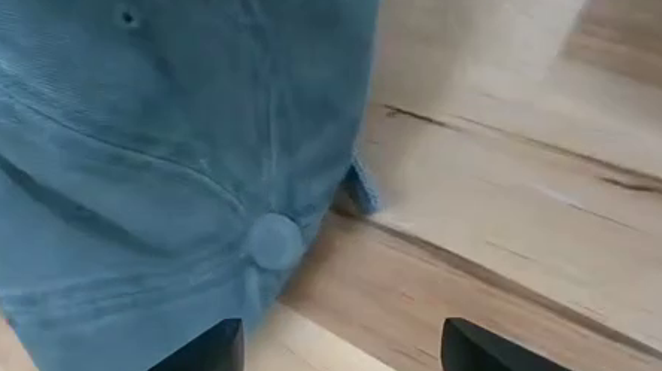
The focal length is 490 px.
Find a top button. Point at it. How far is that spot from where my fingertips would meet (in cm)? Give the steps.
Where the fingertips would meet: at (351, 335), depth ≈ 10.9 cm
Top button: at (276, 245), depth ≈ 14.3 cm
Ahead = object depth - fingertip depth = 14.3 - 10.9 = 3.4 cm
Right of the fingertips ≈ -1.9 cm
Down from the fingertips ≈ -2.1 cm
Distance = √(ahead² + right² + down²) = √(3.4² + (-1.9)² + (-2.1)²) = 4.4 cm
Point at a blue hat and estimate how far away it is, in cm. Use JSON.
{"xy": [134, 113], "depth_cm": 12.8}
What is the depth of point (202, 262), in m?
0.146
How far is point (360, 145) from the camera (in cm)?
14.5
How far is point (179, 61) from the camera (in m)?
0.124
